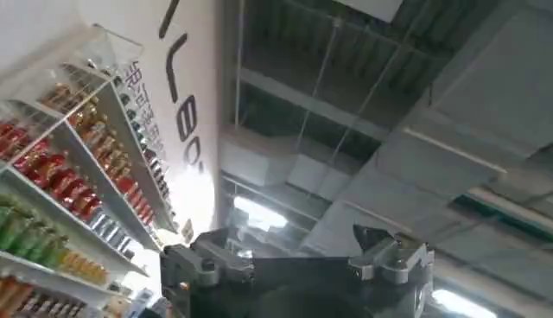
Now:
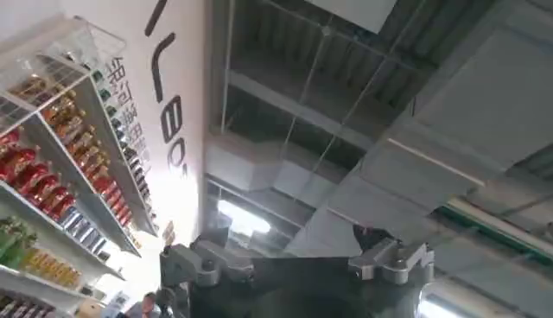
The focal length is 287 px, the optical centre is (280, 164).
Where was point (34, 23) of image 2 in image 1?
[58, 34]
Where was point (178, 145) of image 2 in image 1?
[194, 144]
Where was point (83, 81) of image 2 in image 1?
[104, 87]
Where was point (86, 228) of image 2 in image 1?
[112, 228]
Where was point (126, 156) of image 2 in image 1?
[146, 158]
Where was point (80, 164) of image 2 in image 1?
[105, 167]
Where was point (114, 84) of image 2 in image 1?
[132, 87]
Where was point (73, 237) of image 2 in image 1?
[100, 236]
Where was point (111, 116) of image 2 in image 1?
[131, 119]
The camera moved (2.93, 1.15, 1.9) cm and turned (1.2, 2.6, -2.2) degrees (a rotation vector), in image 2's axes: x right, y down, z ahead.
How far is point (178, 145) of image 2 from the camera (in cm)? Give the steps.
In image 1: (194, 144)
Lens distortion: small
Corrected for the turn = (194, 144) rotated by (-1.2, -2.6, 2.2) degrees = (180, 146)
Parallax in x = 180 - 178 = 2 px, too small to triangulate
Depth ≈ 443.2 cm
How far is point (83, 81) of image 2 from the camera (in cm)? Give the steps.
In image 1: (104, 87)
Lens distortion: small
Corrected for the turn = (104, 87) rotated by (-1.2, -2.6, 2.2) degrees = (90, 84)
Parallax in x = 90 - 83 = 7 px, too small to triangulate
Depth ≈ 155.1 cm
